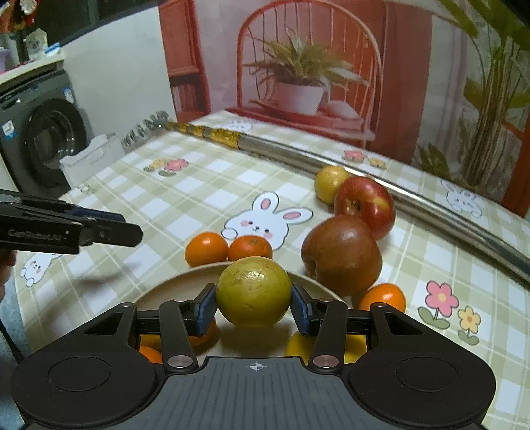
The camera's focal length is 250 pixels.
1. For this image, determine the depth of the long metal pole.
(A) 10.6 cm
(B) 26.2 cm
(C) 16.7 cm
B
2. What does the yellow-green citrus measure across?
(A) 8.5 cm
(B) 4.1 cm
B
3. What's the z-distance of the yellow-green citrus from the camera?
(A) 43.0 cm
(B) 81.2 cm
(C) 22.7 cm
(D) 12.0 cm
D
